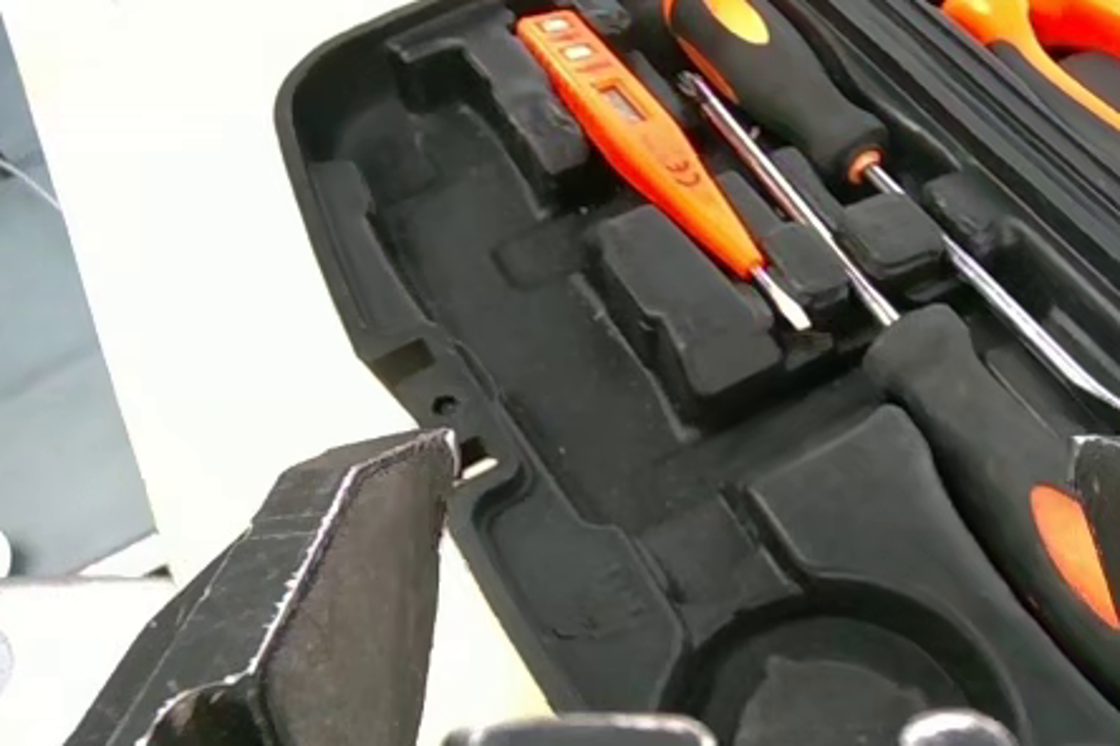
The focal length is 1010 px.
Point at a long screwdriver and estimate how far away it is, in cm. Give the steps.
Position in the image: (619, 112)
Opposite edges: (640, 193), (693, 151)
Span in the image = sqrt((693 - 640)^2 + (193 - 151)^2) = 68 px
Actual span: about 1.6 cm
Depth = focal length * actual span / span in the image = 1010 * 1.6 / 68 = 23.8 cm
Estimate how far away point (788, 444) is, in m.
0.202
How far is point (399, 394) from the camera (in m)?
0.193
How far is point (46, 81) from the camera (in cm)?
29.4
